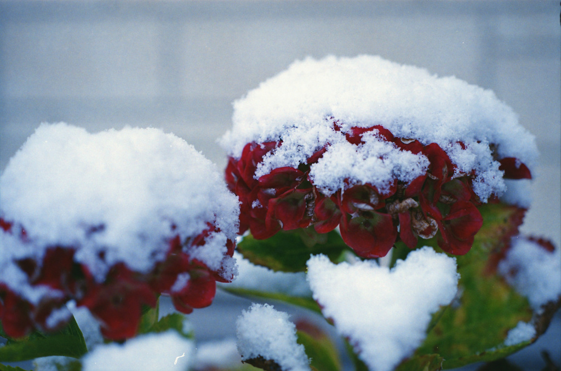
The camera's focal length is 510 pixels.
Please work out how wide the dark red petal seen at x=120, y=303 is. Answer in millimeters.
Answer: Roughly 26 millimeters.
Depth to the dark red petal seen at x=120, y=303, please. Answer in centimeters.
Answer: Around 18.8 centimeters.
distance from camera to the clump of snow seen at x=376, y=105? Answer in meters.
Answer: 0.236 meters, roughly.
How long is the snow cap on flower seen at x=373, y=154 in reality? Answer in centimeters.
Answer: Somewhere around 14.4 centimeters.
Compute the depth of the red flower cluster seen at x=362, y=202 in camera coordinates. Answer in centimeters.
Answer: It's about 21.5 centimeters away.
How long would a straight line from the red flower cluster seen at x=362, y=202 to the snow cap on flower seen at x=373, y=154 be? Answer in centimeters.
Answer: Best guess: 2.1 centimeters.
